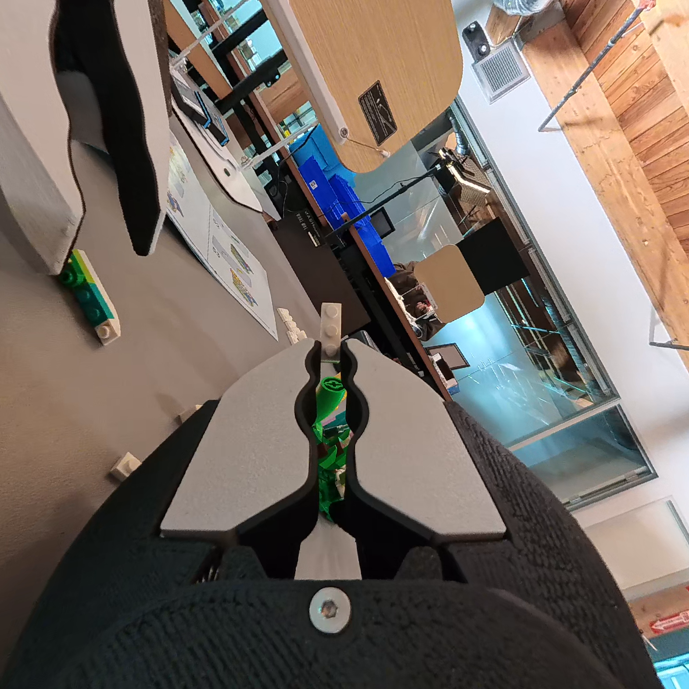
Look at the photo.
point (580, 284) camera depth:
3.73 metres.
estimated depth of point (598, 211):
3.63 metres.
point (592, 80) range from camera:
3.47 metres.
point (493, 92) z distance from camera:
3.64 metres.
